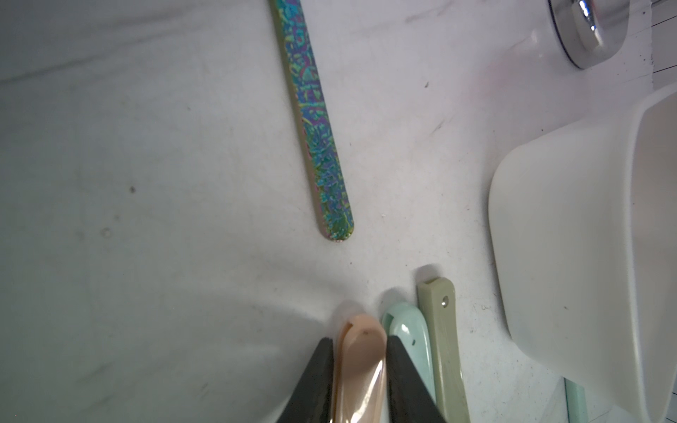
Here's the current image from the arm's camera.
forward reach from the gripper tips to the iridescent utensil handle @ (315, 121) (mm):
31
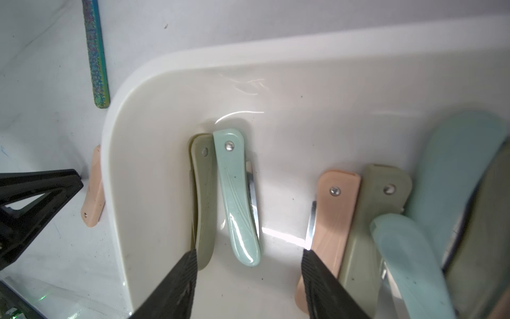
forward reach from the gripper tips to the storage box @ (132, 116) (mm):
18
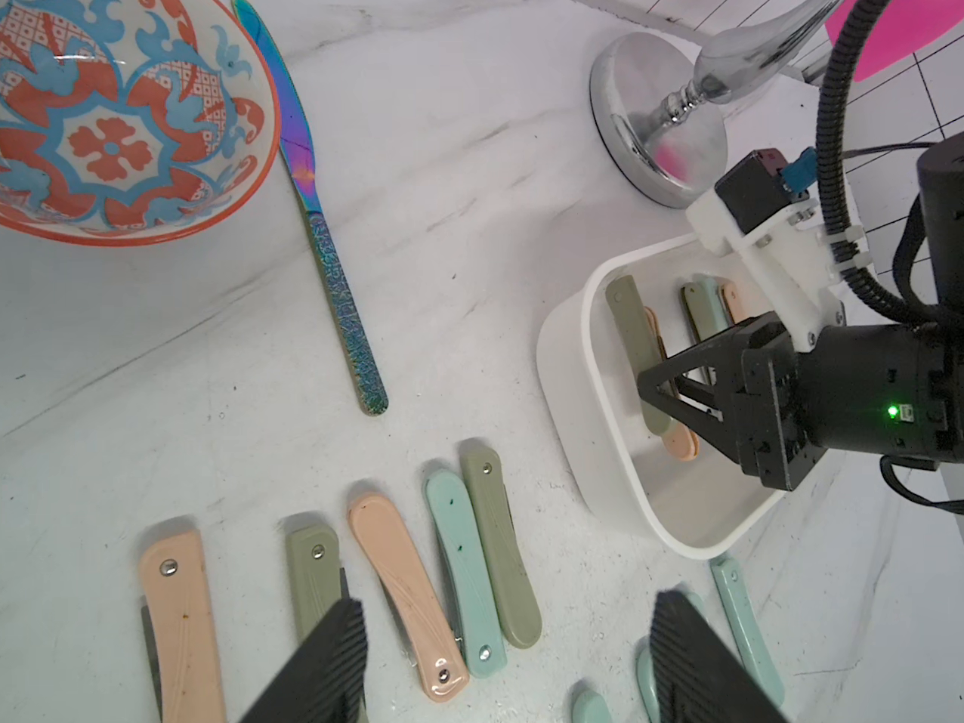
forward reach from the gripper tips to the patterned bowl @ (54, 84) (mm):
173
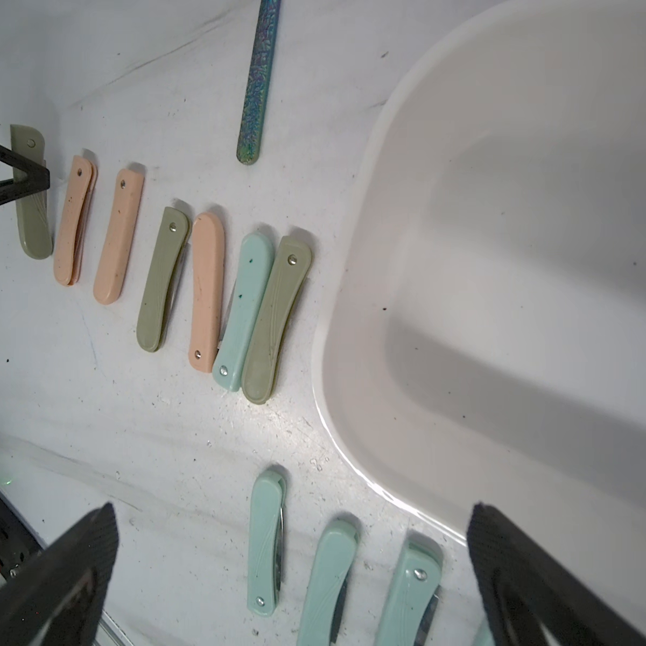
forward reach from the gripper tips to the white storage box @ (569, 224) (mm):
101
